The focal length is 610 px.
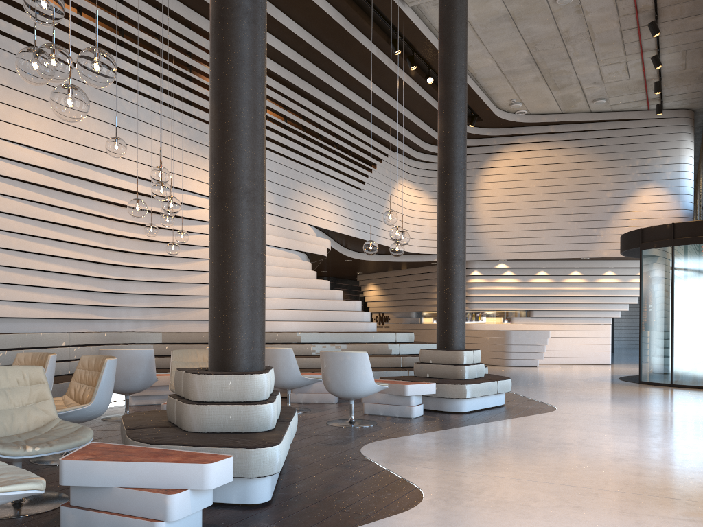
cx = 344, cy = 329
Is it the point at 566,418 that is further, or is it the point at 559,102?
the point at 559,102

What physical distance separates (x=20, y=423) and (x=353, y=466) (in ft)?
7.13

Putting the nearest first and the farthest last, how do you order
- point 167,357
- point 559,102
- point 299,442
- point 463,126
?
point 299,442, point 463,126, point 167,357, point 559,102

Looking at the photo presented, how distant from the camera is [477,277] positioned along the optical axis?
52.1ft

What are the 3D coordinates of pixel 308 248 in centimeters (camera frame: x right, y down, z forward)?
(-65, -146, 1101)

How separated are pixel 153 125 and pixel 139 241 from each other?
1521 mm

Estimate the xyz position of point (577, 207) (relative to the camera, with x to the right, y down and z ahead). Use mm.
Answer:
(5705, -2970, 14804)

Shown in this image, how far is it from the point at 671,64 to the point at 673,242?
4103 millimetres

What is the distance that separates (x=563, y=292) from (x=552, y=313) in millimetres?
656

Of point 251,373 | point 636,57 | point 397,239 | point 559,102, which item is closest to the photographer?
point 251,373

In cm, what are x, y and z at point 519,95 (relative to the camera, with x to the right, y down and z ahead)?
(387, -518, 1340)

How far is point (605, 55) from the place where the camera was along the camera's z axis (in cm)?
1145

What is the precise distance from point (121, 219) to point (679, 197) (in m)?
12.6

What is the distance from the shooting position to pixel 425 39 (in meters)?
10.4

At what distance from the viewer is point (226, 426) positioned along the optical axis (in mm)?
3666

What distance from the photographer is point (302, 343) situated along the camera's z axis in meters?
9.43

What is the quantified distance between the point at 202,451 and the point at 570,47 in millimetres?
10916

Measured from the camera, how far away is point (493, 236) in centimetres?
1535

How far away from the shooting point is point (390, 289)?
61.9ft

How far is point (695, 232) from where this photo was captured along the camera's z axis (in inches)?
393

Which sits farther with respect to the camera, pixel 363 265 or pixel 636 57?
pixel 363 265

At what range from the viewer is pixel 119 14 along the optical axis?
7532 millimetres

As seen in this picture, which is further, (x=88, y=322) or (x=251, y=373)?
(x=88, y=322)
